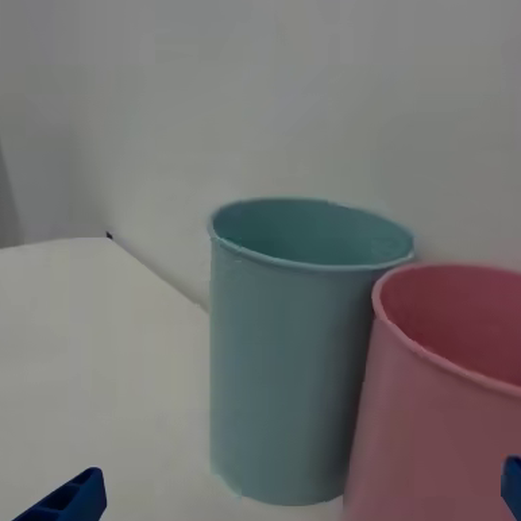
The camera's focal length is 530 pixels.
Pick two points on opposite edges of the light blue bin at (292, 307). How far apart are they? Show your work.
True size: about 26.5 cm
Opposite edges: (311, 200), (311, 502)
Size in pixels = 502 - 200 = 302 px
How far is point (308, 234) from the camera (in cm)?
48.2
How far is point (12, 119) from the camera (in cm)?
123.3
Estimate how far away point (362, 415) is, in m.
0.336
